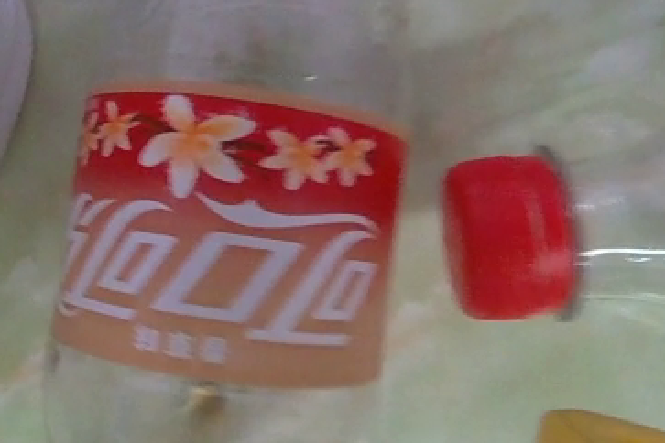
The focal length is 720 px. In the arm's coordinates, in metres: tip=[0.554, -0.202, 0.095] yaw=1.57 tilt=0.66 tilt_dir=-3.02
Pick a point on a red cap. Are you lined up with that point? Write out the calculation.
Red cap: pixel (512, 235)
Spot straight below the gripper: (269, 384)
Gap right in the image: about 0.040 m
Gap up in the image: about 0.024 m
Image right, in the arm's axes = (cos(yaw), sin(yaw)) = (cos(1.57), sin(1.57)) = (0.001, 1.000)
Image up, in the arm's axes = (-sin(yaw), cos(yaw)) = (-1.000, 0.001)
Move = gap right * image right + gap up * image up = 0.040 * (0.001, 1.000) + 0.024 * (-1.000, 0.001) = (-0.024, 0.040) m
Goal = tip + move = (0.554, -0.202) + (-0.024, 0.040) = (0.530, -0.162) m
Distance to move = sqrt((-0.024)^2 + 0.040^2) = 0.047 m
Lined up (within 0.02 m)? 0.047 >= 0.02, so no
